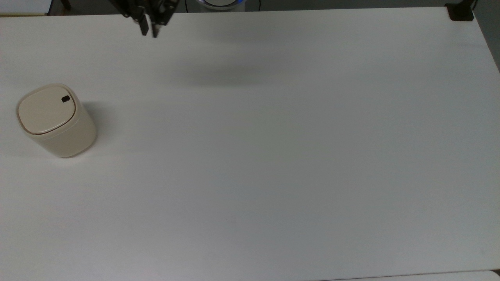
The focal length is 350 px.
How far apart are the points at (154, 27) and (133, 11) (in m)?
0.05
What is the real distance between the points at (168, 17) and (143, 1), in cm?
4.9
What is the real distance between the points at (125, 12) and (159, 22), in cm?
6.4
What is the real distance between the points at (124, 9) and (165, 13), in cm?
7.8
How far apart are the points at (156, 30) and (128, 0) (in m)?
0.08
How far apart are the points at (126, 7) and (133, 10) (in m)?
0.03
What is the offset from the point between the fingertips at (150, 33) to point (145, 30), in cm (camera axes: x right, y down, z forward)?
-0.9, -0.4, -0.5
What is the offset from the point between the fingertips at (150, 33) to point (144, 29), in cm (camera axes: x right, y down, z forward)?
-1.0, -0.3, -1.1
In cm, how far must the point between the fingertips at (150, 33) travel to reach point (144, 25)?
2.1
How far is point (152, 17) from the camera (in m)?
0.63
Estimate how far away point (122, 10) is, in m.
0.63
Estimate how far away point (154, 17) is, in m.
0.63
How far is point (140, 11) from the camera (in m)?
0.65
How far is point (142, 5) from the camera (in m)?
0.61
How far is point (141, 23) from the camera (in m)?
0.66
